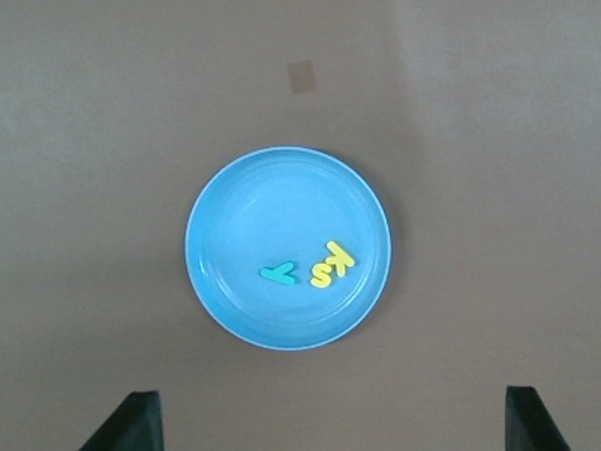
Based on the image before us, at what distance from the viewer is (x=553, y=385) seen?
0.574 meters

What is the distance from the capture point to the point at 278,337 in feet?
1.931

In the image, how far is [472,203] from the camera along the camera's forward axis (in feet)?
1.836

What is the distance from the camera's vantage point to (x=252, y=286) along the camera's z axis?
0.596m

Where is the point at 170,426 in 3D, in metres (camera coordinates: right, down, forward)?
(-0.131, 0.205, 0.633)

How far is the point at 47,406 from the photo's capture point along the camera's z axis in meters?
0.647

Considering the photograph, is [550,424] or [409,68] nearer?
[550,424]

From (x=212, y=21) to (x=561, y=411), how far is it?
0.524 meters

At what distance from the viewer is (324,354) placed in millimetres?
601

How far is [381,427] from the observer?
0.603m

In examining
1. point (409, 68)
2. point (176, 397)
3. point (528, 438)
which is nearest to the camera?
point (528, 438)

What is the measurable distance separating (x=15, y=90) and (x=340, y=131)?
326mm

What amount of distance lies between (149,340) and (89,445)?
0.508 meters

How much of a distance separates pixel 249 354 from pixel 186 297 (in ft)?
0.282

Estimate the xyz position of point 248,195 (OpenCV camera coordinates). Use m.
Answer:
(-0.050, -0.030, 0.581)

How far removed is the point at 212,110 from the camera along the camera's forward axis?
0.581m

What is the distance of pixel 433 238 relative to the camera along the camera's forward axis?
57.0 cm

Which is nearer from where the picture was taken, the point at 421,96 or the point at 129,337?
the point at 421,96

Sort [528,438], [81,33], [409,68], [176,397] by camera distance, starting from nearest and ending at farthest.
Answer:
[528,438] < [409,68] < [81,33] < [176,397]

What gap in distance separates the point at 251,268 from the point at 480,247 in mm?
229

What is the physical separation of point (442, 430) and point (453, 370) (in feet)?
0.209

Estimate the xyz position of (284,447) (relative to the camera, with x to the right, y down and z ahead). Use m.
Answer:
(-0.015, 0.226, 0.620)

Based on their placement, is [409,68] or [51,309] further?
[51,309]
